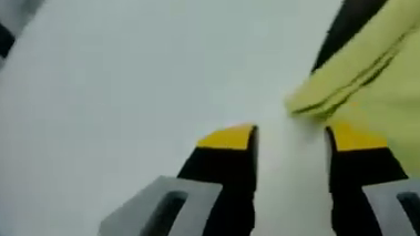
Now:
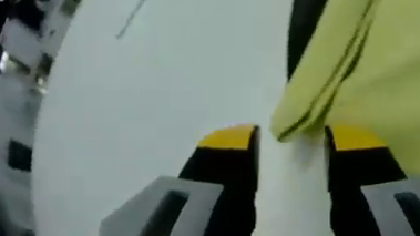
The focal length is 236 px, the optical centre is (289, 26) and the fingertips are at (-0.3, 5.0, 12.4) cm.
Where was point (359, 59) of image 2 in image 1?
[378, 76]
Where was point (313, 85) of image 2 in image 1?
[334, 83]
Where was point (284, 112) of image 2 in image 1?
[301, 96]
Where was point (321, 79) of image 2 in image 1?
[342, 80]
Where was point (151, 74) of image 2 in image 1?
[179, 21]
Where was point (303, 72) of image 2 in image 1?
[328, 69]
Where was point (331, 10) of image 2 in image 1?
[371, 28]
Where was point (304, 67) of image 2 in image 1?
[330, 65]
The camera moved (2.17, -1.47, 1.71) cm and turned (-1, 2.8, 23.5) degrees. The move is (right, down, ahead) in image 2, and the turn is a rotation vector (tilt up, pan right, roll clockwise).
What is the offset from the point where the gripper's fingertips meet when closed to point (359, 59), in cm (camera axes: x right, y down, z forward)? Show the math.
Same point in image 1: (378, 76)
Lens distortion: small
Corrected for the turn = (378, 76) rotated by (1, -2.8, -23.5) degrees = (377, 34)
Parallax in y = 34 - 59 = -25 px
Pixels from centre = 34 - 26 = 8 px
Depth = (focal length · move down - pixels from centre · move ahead) / parallax = (236 · (-1.47) - 8 · 1.71) / (-25) = (-346.92 - 13.68) / (-25) = -360.6 / (-25) = 14.4 cm
Right of the camera ≈ 4.4 cm
Down from the camera ≈ 2.1 cm
From the fingertips = (right, down, depth) - fingertips = (4.4, 2.1, 14.4) - (-0.3, 5.0, 12.4) = (4.7, -2.9, 2.0) cm
Would closing now pinch that exact spot? no
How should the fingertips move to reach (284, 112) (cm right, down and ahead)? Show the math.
Same point in image 1: (301, 96)
Lens distortion: small
Corrected for the turn = (301, 96) rotated by (1, -2.8, -23.5) degrees = (316, 83)
Parallax in x = 316 - 284 = 32 px
Pixels from centre = 316 - 289 = 27 px
Depth = (focal length · move right - pixels from centre · move ahead) / parallax = (236 · 2.17 - 27 · 1.71) / 32 = (512.12 - 46.17) / 32 = 465.95 / 32 = 14.6 cm
Right of the camera ≈ -0.3 cm
Down from the camera ≈ 5.6 cm
From the fingertips = (right, down, depth) - fingertips = (-0.3, 5.6, 14.6) - (-0.3, 5.0, 12.4) = (0.0, 0.6, 2.2) cm
Would closing now pinch that exact spot? no
